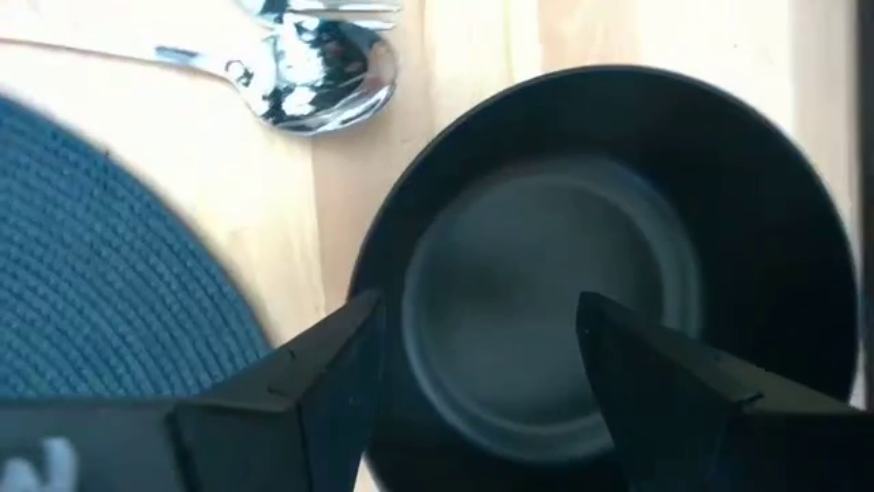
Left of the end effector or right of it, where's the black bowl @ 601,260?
right
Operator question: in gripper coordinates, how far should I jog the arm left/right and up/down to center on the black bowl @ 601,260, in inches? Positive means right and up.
2.6, -0.9
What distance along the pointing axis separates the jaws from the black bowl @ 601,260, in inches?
3.6
